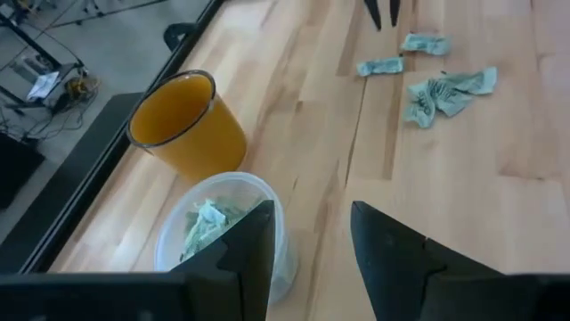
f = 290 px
Query: For the amber mug and the translucent bin cup to be equally far from the camera by moving only the translucent bin cup, should the translucent bin cup go toward the camera or away from the camera?
Result: away from the camera
Query: To bring the camera into contact with one of the translucent bin cup or the amber mug, which needs less travel?
Result: the translucent bin cup
Query: After a vertical cut through the gripper's center, which piece, left or right, should I keep to hold on to the translucent bin cup?
Result: left
